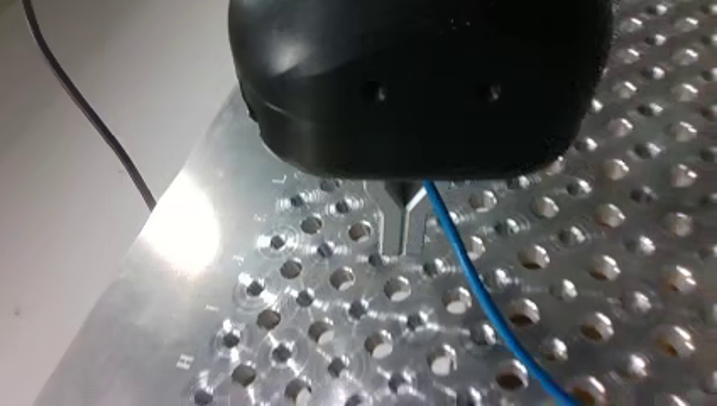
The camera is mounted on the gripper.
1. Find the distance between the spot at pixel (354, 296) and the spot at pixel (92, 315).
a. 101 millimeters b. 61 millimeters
a
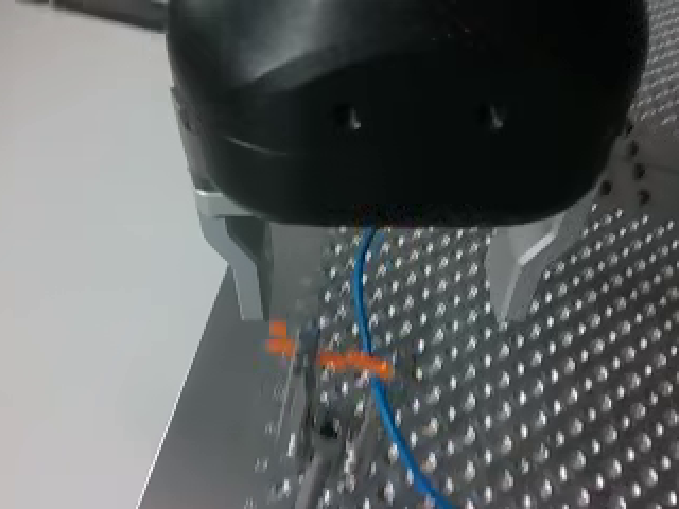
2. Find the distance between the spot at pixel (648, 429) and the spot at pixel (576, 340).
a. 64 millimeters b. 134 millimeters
a
